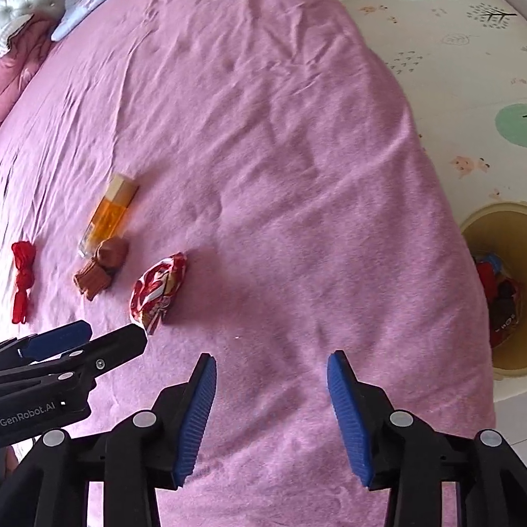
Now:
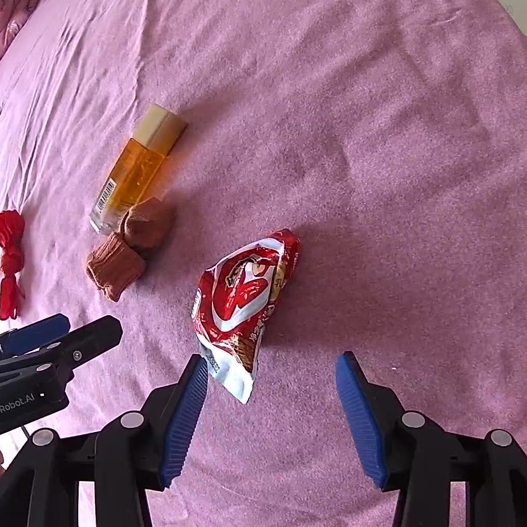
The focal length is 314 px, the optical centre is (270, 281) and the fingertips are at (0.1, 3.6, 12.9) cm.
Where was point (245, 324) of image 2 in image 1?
[147, 305]
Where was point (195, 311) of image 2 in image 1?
[130, 303]
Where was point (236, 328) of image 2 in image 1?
[142, 307]
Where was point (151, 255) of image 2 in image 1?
[114, 272]
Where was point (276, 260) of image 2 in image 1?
[169, 269]
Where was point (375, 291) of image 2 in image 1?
[227, 287]
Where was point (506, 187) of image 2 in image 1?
[319, 209]
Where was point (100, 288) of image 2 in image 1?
[81, 293]
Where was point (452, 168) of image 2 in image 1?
[278, 203]
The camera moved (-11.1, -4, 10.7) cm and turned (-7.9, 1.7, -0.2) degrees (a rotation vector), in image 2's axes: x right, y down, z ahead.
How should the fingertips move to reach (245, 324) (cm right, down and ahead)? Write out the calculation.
In image 1: (147, 305)
Lens distortion: too large to triangulate
Depth ≈ 16.8 cm
Right of the camera = (x - centre x) · depth / focal length = (245 - 270) · 16.8 / 314 = -1.3 cm
Down from the camera = (y - centre y) · depth / focal length = (324 - 281) · 16.8 / 314 = 2.3 cm
Offset = (right, down, depth) - fingertips = (-1.3, 2.3, 16.8) - (0.1, 3.6, 12.9) = (-1.4, -1.3, 3.9) cm
Between the fingers? no
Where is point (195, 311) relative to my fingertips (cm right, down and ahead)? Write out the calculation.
In image 1: (130, 303)
Lens distortion: too large to triangulate
Depth ≈ 19.9 cm
Right of the camera = (x - centre x) · depth / focal length = (195 - 270) · 19.9 / 314 = -4.8 cm
Down from the camera = (y - centre y) · depth / focal length = (311 - 281) · 19.9 / 314 = 1.9 cm
Offset = (right, down, depth) - fingertips = (-4.8, 1.9, 19.9) - (0.1, 3.6, 12.9) = (-4.9, -1.7, 7.0) cm
Between the fingers? no
